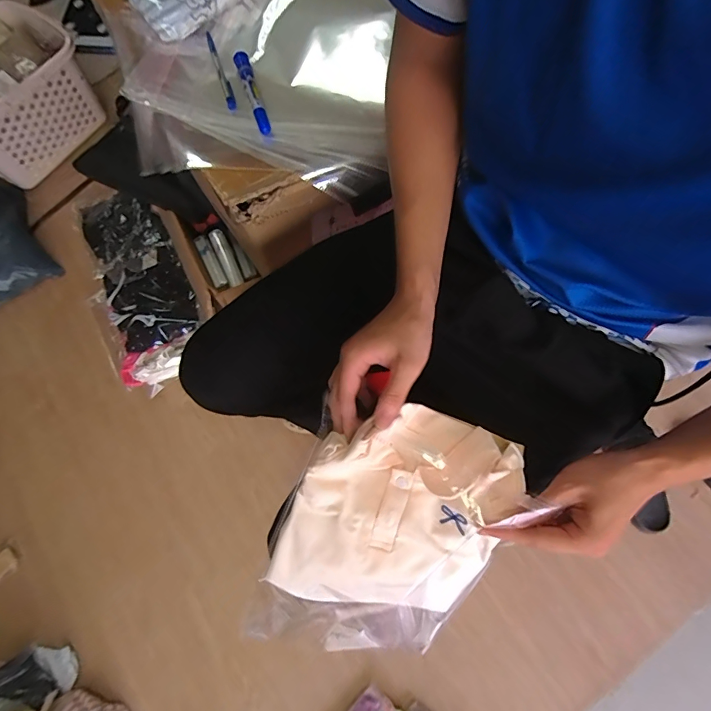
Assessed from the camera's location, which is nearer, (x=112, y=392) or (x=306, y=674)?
(x=306, y=674)

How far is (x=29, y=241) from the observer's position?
1102mm

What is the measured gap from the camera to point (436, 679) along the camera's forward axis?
837 mm

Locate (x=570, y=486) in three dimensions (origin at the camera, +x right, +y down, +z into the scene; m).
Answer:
(0.182, 0.111, 0.354)

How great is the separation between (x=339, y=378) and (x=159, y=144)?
39.4 cm

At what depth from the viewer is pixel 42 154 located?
1.154 m

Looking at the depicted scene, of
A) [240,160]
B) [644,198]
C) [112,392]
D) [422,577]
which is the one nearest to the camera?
[644,198]

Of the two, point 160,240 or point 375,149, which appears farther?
point 160,240

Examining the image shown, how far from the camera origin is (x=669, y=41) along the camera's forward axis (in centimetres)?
20.0

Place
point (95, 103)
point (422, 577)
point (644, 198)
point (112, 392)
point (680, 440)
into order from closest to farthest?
1. point (644, 198)
2. point (680, 440)
3. point (422, 577)
4. point (112, 392)
5. point (95, 103)

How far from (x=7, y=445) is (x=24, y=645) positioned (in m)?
0.436

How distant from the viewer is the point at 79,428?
3.287 feet

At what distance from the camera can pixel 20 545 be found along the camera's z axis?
0.917 metres

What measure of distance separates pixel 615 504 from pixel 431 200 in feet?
1.012

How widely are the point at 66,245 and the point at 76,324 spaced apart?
22.2 cm

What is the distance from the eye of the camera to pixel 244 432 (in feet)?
3.228

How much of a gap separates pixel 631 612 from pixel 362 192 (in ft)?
3.270

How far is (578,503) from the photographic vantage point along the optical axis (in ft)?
1.160

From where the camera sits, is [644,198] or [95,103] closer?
[644,198]

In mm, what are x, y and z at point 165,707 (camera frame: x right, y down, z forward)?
(-376, 697, 826)

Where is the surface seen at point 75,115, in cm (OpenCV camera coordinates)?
(-78.9, -67.8, 117.8)

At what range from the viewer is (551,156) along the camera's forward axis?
0.305 metres

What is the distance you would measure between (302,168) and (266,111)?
0.090 m
